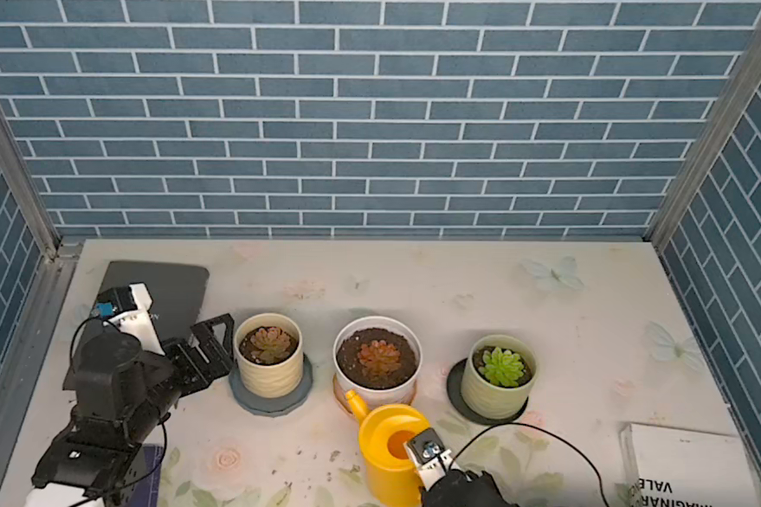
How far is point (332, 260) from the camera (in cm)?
122.6
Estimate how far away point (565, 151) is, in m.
1.12
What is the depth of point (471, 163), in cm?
112.9
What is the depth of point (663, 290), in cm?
118.7
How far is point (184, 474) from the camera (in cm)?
92.8
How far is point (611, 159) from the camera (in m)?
1.13
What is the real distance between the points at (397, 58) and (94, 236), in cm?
68.4
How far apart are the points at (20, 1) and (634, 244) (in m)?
1.14
